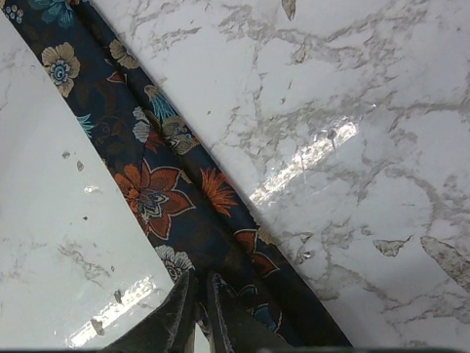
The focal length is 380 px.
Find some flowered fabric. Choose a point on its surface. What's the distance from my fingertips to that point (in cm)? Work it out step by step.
Where the fingertips would meet: at (200, 283), depth ≈ 14.9 cm
Flowered fabric: at (191, 215), depth ≈ 15.0 cm
Forward = object depth − fingertip depth = 15.0 − 14.9 = 0.1 cm
Right of the fingertips ≈ -0.4 cm
Down from the fingertips ≈ -2.7 cm
Straight-line distance = √(forward² + right² + down²) = √(0.1² + (-0.4)² + (-2.7)²) = 2.7 cm
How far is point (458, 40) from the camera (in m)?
0.112
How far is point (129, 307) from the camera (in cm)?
19.1
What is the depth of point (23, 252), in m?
0.232
